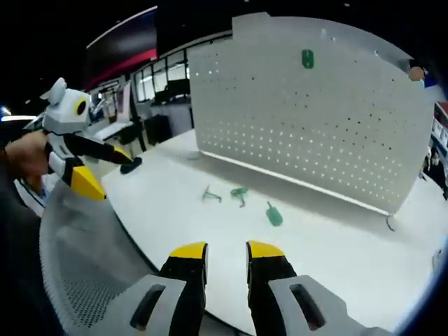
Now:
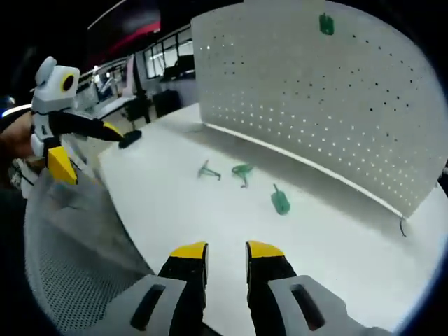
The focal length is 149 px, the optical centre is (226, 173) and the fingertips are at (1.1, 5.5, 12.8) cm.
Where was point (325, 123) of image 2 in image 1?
[307, 146]
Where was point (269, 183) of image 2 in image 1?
[263, 201]
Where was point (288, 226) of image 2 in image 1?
[283, 236]
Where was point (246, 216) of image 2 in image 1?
[246, 230]
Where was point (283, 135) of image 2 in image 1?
[272, 159]
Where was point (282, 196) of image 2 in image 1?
[275, 211]
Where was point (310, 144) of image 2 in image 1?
[296, 165]
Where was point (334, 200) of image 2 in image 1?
[324, 212]
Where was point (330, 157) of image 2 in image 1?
[314, 174]
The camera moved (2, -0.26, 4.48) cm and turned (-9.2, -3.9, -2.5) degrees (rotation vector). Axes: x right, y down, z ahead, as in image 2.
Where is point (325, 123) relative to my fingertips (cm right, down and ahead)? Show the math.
Match in image 1: (307, 146)
Lens distortion: too large to triangulate
Depth by eye ≈ 23.3 cm
Right of the camera ≈ 19.3 cm
Down from the camera ≈ -9.7 cm
Offset = (right, down, depth) - fingertips = (19.3, -9.7, 23.3) - (1.1, 5.5, 12.8) = (18.2, -15.2, 10.5) cm
Would closing now pinch that exact spot? no
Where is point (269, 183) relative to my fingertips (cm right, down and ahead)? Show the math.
Match in image 1: (263, 201)
Lens distortion: small
Without the rotation = (263, 201) rotated by (9.2, 3.9, 2.5) degrees = (272, 179)
Disparity in y = 179 - 183 = -4 px, too small to triangulate
Depth by eye ≈ 27.5 cm
Right of the camera ≈ 8.1 cm
Down from the camera ≈ 2.0 cm
Offset = (right, down, depth) - fingertips = (8.1, 2.0, 27.5) - (1.1, 5.5, 12.8) = (7.0, -3.5, 14.7) cm
Would closing now pinch that exact spot? no
